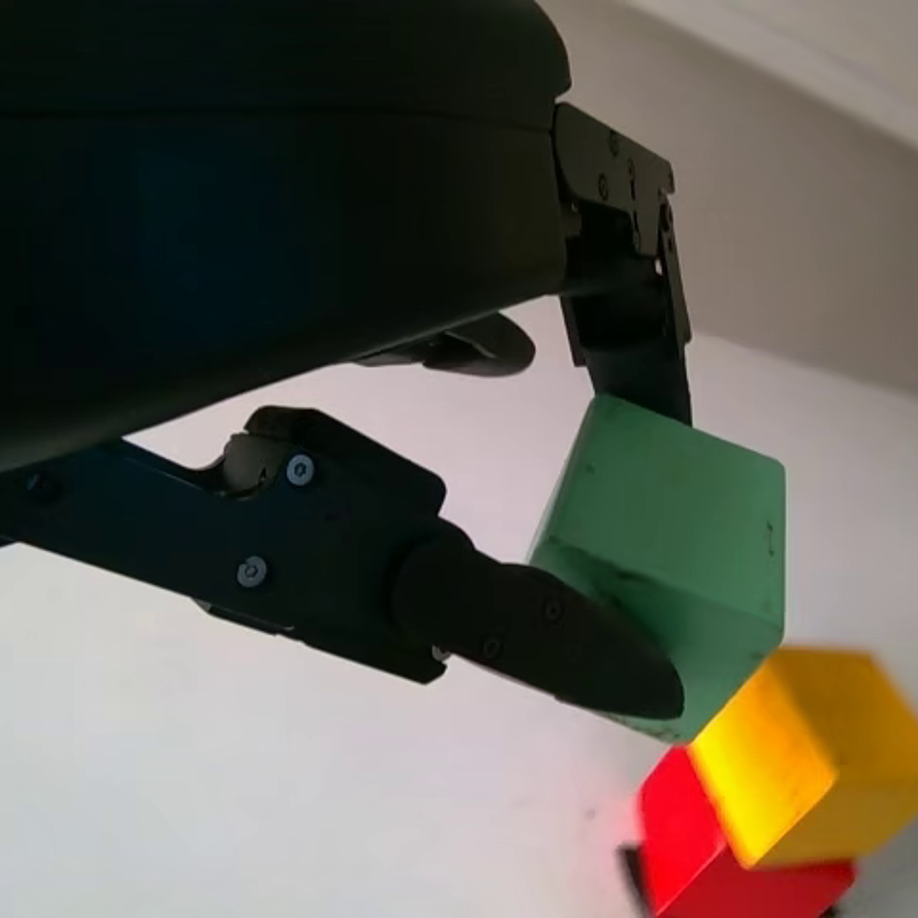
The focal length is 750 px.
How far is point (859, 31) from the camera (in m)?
0.490
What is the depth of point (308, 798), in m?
0.229
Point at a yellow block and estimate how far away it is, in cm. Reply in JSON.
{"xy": [817, 752], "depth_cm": 19.2}
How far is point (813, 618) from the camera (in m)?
0.381
